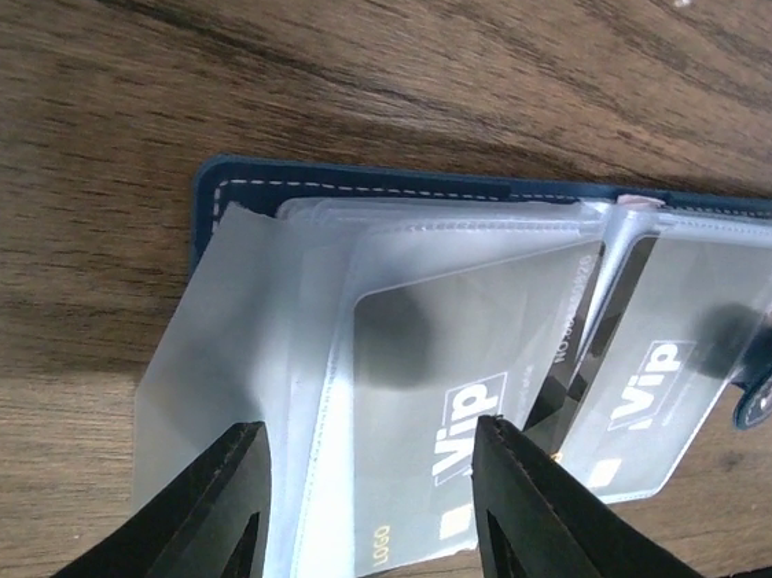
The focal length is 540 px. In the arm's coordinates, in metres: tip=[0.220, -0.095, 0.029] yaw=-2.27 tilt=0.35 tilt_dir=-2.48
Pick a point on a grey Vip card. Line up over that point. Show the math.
Grey Vip card: pixel (456, 348)
Spot straight below the gripper: (358, 420)
Error right in the picture ≈ 0.020 m
Error up in the picture ≈ 0.010 m
Picture right, in the arm's axes = (cos(yaw), sin(yaw)) = (cos(-2.27), sin(-2.27)) = (-0.644, -0.765)
Picture up, in the arm's axes = (-sin(yaw), cos(yaw)) = (0.765, -0.644)
Move = error right × picture right + error up × picture up = 0.020 × (-0.644, -0.765) + 0.010 × (0.765, -0.644) = (-0.005, -0.022) m
Goal = tip + move = (0.220, -0.095) + (-0.005, -0.022) = (0.215, -0.117) m
Length of the move = √((-0.005)² + (-0.022)²) = 0.023 m
Lined up already (within 0.02 m)? 0.023 ≥ 0.02, so no
